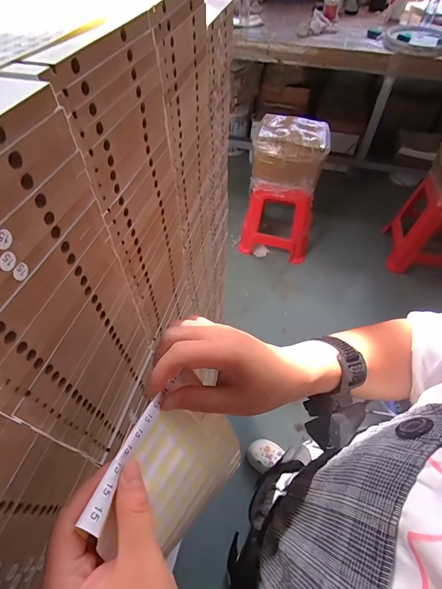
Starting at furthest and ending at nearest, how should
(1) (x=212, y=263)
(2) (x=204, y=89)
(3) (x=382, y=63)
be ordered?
1. (3) (x=382, y=63)
2. (1) (x=212, y=263)
3. (2) (x=204, y=89)

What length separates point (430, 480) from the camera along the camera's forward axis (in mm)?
181

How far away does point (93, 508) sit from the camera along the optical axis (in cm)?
16.9

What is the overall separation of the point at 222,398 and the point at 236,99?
282.3 centimetres

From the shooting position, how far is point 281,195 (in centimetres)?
172.3

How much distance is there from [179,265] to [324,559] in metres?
0.383

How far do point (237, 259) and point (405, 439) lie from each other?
177.3 centimetres

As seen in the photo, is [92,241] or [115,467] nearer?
[115,467]

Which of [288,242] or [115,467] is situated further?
[288,242]

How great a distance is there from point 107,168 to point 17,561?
0.296m

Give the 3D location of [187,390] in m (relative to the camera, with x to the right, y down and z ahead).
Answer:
(-0.024, 0.071, 0.233)

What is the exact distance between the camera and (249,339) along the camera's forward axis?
240mm

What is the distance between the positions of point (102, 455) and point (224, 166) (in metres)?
0.556

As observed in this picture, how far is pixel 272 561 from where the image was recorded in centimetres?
26.0

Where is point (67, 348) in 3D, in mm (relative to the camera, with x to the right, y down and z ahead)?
(-117, 41, 242)

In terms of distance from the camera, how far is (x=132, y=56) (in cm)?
24.0

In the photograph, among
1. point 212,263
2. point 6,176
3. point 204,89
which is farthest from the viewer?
point 212,263

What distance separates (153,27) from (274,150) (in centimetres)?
138.3

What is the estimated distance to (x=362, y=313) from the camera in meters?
2.091

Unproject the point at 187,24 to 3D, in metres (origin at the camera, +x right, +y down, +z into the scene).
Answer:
(-0.034, -0.273, 0.320)

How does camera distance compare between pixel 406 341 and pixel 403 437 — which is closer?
pixel 403 437

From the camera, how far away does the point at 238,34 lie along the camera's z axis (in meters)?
1.995

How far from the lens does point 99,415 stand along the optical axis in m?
0.318
